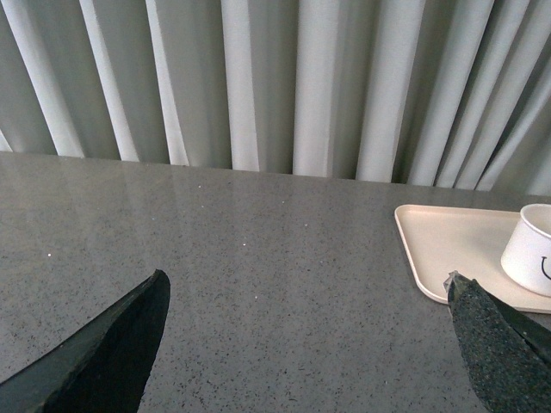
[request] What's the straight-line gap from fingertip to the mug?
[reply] I estimate 419 mm.
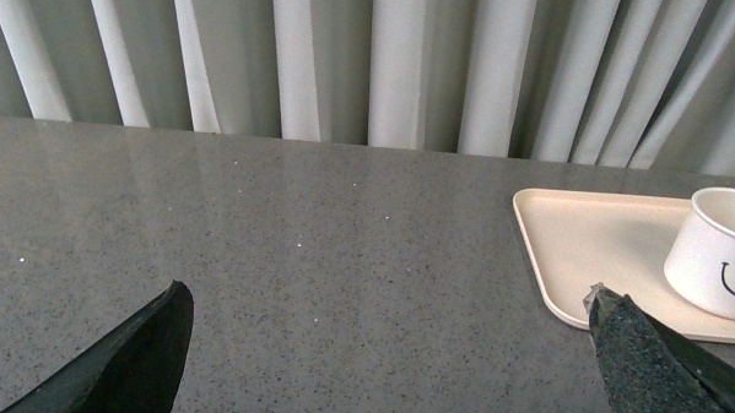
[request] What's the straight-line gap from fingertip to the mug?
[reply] I estimate 420 mm.
